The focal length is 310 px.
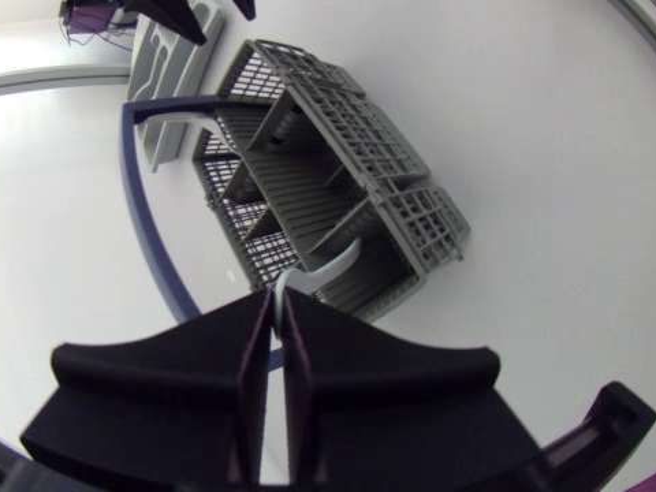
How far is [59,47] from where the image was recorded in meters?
0.89

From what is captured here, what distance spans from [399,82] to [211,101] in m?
0.17

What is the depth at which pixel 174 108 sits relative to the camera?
0.679ft

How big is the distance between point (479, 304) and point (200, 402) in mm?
269

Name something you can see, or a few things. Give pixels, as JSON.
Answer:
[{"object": "pale green plastic utensil", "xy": [332, 268]}]

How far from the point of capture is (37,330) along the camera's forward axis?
0.44 m

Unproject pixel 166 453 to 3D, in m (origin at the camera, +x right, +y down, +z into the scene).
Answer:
(-0.019, 0.027, 0.029)

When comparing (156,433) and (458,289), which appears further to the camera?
(458,289)

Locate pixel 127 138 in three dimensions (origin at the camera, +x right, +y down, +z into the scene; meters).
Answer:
(-0.130, -0.070, 0.163)

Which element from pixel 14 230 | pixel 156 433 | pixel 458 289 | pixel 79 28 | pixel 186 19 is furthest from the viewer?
pixel 79 28

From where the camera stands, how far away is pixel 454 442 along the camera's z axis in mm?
35

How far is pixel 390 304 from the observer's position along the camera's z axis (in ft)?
0.59

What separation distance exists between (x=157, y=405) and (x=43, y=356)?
0.73m

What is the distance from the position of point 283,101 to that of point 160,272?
0.15 m

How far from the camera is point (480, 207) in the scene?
23.7 centimetres

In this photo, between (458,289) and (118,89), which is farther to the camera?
(118,89)

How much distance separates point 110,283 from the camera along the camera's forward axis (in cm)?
61.8

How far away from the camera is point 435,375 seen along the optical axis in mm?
42
